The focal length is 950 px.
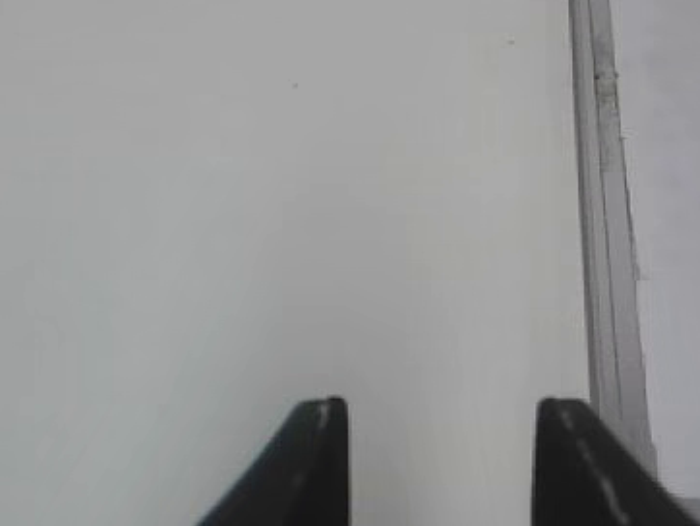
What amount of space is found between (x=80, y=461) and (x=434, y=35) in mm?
268

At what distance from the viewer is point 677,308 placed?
37.7 centimetres

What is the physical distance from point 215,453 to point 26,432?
7.4cm

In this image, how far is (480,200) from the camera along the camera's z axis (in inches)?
16.64

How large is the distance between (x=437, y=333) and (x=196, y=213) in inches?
4.93

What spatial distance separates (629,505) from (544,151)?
0.360 metres

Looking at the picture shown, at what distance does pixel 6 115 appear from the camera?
478mm

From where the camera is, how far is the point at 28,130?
471 millimetres

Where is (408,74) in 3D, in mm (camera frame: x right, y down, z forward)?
(30, -95, 472)

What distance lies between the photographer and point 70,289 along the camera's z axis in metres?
0.413

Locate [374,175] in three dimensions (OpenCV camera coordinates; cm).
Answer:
(1.1, -4.1, 43.6)

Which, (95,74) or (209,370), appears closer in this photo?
(209,370)

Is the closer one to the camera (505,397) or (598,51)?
(505,397)

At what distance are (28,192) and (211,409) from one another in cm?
14.9

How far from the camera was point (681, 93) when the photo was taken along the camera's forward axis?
444mm

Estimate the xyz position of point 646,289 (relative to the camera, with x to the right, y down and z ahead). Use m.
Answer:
(0.121, 0.011, 0.384)

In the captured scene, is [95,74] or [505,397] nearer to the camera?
[505,397]

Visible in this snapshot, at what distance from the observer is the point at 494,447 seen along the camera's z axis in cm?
35.4

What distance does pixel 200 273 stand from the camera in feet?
1.353

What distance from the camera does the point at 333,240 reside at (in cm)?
41.6

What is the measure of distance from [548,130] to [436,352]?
0.131 meters
